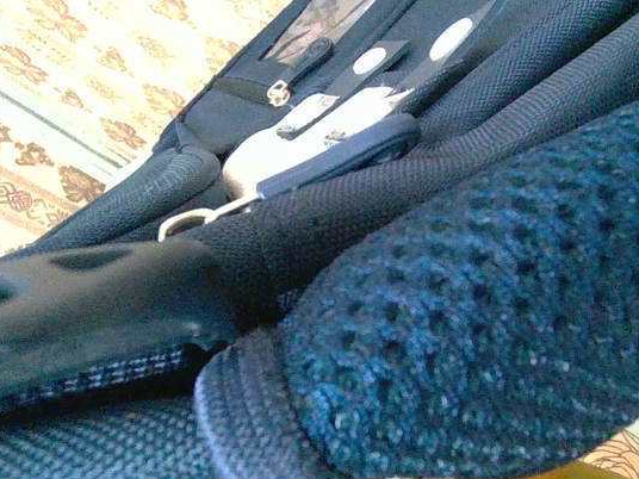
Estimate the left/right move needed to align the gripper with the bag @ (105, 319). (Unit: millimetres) Best guess: 29 millimetres left.
